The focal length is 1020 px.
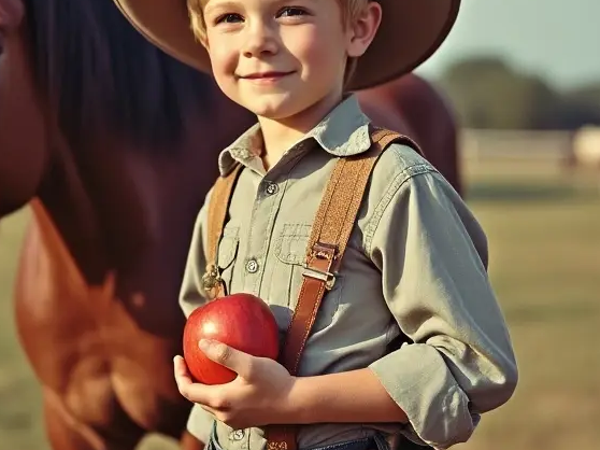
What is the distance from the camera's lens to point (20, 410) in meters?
5.79

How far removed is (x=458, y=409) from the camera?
148cm

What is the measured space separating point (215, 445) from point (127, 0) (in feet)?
2.74

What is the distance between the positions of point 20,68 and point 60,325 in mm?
670

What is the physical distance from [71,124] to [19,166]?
221 millimetres

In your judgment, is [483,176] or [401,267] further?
[483,176]

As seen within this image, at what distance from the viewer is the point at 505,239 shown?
49.7 ft

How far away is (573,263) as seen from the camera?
41.8 feet

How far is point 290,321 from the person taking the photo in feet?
5.16

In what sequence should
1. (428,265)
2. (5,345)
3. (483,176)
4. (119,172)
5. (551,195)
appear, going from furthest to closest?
1. (483,176)
2. (551,195)
3. (5,345)
4. (119,172)
5. (428,265)

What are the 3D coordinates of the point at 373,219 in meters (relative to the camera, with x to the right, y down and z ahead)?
(0.11, -0.01, 1.54)

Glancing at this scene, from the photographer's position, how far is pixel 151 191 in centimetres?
249

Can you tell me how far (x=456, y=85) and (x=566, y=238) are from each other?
1518cm

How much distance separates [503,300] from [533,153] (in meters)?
26.2

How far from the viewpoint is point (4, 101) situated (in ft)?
7.17

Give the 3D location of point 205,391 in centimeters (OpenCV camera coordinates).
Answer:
(-14, 25, 151)

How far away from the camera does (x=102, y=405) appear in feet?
8.33

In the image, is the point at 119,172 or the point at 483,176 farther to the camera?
the point at 483,176

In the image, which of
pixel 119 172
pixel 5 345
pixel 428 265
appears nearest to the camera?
pixel 428 265

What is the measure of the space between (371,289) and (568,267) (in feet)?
36.8

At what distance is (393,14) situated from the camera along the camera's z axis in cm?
187

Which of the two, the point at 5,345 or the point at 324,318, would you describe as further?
the point at 5,345

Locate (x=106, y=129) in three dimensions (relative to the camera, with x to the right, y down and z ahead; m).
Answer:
(-0.47, -0.23, 2.45)
